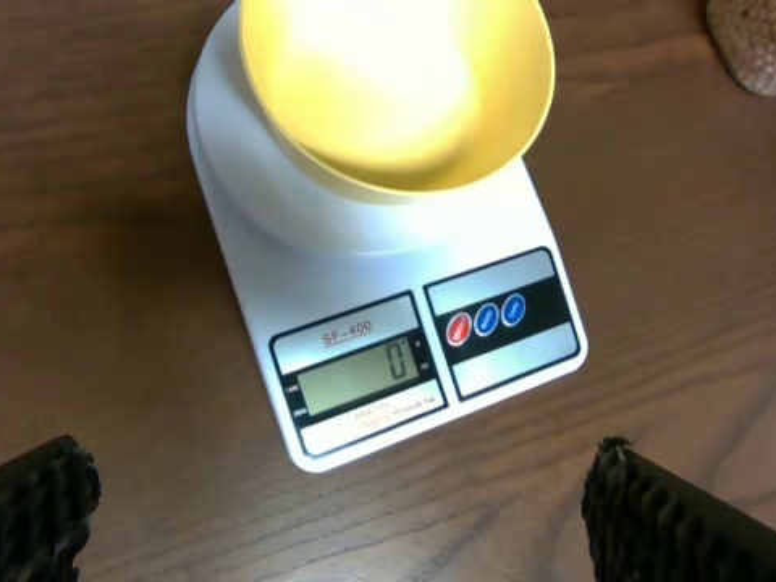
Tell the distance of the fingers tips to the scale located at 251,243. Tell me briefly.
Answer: The fingertips are 14.7 centimetres from the scale located at 251,243.
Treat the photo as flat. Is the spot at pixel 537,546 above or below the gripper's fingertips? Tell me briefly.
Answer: In the photo, the spot at pixel 537,546 is below the gripper's fingertips.
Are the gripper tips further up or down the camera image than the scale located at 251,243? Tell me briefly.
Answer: The gripper tips are further down in the camera image.
